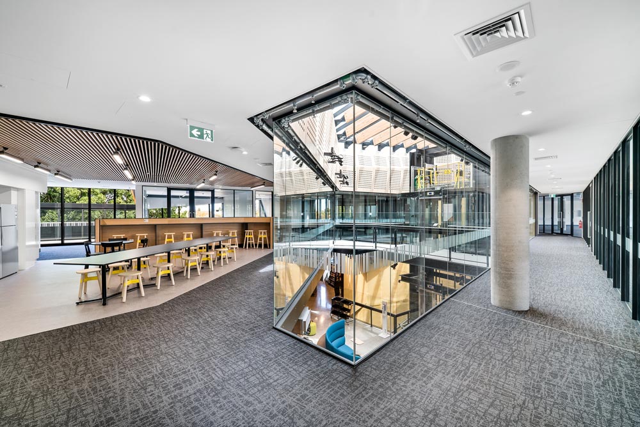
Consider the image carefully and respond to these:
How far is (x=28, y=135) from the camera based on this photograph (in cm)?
469

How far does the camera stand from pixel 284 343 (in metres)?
3.09

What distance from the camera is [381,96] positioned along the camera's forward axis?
3098mm

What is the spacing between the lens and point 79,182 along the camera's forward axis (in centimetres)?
1301

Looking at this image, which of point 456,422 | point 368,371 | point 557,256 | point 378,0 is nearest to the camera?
point 378,0

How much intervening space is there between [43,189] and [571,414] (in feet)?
44.3

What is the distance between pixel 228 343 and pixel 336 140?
9.35 feet

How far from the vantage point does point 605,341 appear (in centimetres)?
314

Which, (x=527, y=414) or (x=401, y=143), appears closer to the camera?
(x=527, y=414)

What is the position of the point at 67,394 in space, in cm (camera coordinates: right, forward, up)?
(-221, 222, -158)

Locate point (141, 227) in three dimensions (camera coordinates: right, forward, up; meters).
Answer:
(-7.55, 10.78, -0.61)

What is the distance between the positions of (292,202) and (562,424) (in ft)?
11.7

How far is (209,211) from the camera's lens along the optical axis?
14570mm

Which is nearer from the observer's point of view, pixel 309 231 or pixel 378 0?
pixel 378 0

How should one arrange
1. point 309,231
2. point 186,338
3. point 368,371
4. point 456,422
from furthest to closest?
1. point 309,231
2. point 186,338
3. point 368,371
4. point 456,422

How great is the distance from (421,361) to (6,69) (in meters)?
5.07

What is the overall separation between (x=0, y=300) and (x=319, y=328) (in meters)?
6.05

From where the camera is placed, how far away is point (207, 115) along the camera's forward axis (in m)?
3.58

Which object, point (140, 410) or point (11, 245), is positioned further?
point (11, 245)

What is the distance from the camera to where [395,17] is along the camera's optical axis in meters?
1.72

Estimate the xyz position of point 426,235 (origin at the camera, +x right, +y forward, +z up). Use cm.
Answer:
(188, 450, -39)

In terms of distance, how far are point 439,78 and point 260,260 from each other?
7647mm

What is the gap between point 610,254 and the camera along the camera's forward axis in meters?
5.88
